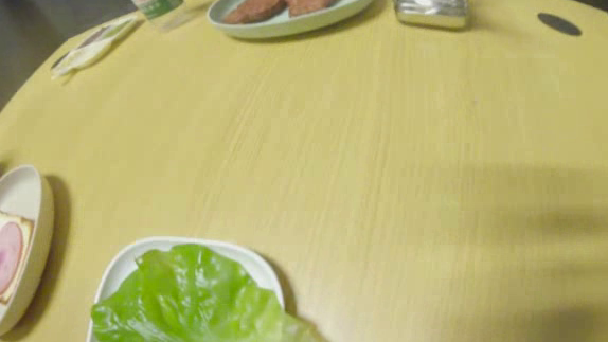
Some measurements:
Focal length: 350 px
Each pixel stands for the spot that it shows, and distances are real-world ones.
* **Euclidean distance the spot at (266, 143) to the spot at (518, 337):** 23.6 centimetres.
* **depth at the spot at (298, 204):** 23.4 centimetres.
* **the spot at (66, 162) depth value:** 33.8 centimetres.
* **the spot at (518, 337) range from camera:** 14.7 centimetres.
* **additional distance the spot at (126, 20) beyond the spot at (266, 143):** 28.0 centimetres.
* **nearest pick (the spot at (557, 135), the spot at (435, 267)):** The spot at (435, 267).
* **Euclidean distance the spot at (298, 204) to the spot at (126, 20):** 60.2 centimetres.
